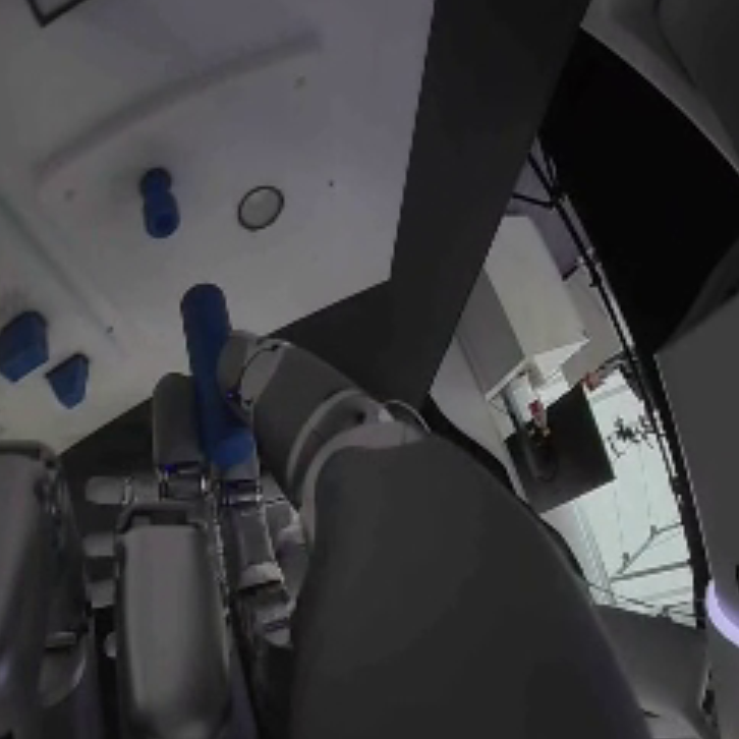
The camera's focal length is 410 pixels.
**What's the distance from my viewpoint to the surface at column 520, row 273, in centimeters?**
Close to 172.6 cm.

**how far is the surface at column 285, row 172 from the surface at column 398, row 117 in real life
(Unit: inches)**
They're about 2.3 in apart.

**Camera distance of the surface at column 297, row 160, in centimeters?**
Maybe 18.0 cm.

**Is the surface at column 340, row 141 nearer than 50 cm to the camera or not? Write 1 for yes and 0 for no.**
1

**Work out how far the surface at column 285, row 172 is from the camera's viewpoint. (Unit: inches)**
It's 7.1 in away.

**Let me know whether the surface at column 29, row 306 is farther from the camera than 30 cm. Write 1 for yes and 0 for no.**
0

